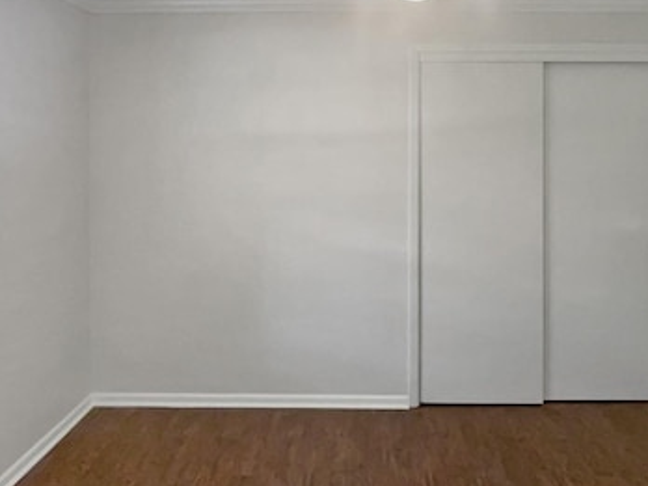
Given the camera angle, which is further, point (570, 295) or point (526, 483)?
point (570, 295)

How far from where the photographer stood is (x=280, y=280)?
3.78m

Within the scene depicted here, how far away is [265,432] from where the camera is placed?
3492mm

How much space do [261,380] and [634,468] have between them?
1.97 meters

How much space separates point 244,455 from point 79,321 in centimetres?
122

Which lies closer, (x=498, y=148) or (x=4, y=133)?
(x=4, y=133)

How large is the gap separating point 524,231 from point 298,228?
1254 mm

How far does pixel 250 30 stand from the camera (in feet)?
12.1

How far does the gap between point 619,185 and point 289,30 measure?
2019 millimetres

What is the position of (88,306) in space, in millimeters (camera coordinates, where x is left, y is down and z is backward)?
(1300, 349, -3836)

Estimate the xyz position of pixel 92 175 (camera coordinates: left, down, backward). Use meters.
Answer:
(1.28, -0.37, -3.80)

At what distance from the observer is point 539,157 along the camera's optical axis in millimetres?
3598

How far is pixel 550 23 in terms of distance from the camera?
11.7ft

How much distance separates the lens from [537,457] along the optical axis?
3.10m

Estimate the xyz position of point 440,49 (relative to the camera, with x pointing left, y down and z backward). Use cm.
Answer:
(-64, -106, -360)

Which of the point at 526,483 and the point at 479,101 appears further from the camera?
the point at 479,101

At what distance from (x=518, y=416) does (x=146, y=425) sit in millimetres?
1987

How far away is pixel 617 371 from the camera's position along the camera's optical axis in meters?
3.69

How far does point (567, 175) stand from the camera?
11.9ft

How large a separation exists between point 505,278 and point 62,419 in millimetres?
2448

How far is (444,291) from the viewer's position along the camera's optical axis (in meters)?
3.71
